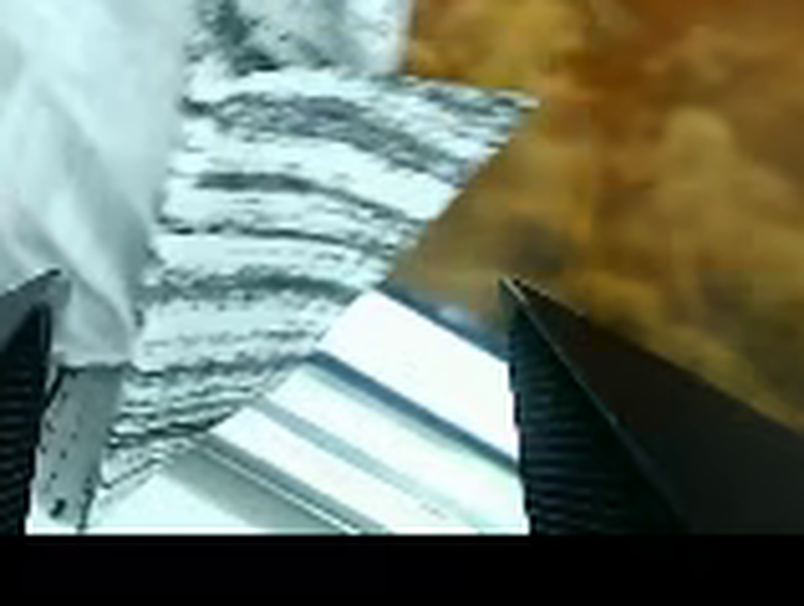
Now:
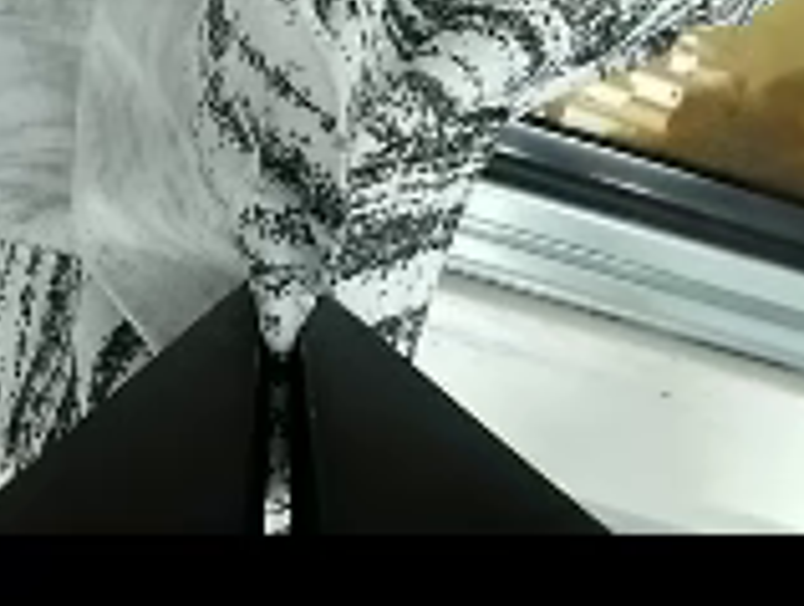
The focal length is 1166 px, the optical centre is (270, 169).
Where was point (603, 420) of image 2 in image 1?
out of view
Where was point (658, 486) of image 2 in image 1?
out of view
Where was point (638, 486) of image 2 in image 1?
out of view
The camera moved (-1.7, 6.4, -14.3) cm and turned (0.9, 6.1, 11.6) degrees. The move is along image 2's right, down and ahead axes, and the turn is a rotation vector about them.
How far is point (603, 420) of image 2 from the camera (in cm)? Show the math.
In image 1: out of view, so can't triangulate
Estimated depth ≈ 46.0 cm
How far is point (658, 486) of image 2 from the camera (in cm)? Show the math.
In image 1: out of view, so can't triangulate
Estimated depth ≈ 46.8 cm
